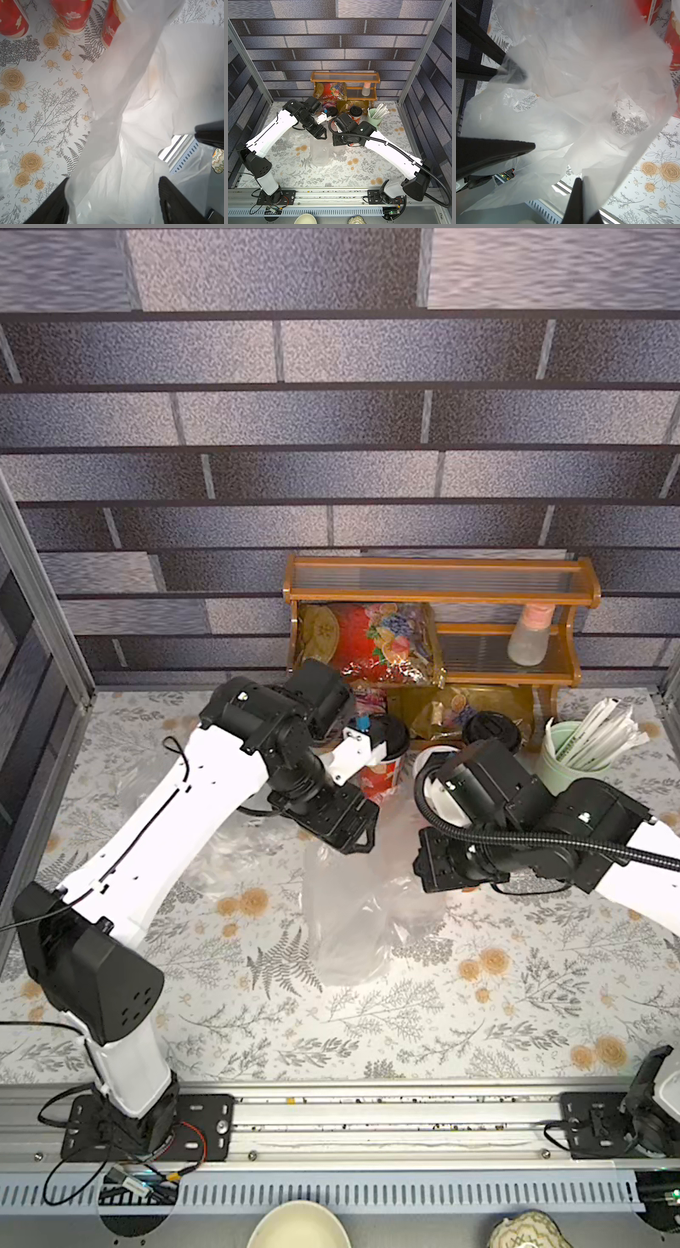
- distance camera the surface at (635, 116)
- 277 mm
- distance camera the surface at (676, 140)
- 241 mm
- distance camera the surface at (677, 11)
- 116 mm
- distance camera the surface at (676, 134)
- 240 mm
- distance camera the surface at (654, 133)
- 256 mm
- distance camera the surface at (679, 188)
- 238 mm
- what is distance of the surface at (643, 184) to the camera
- 268 mm
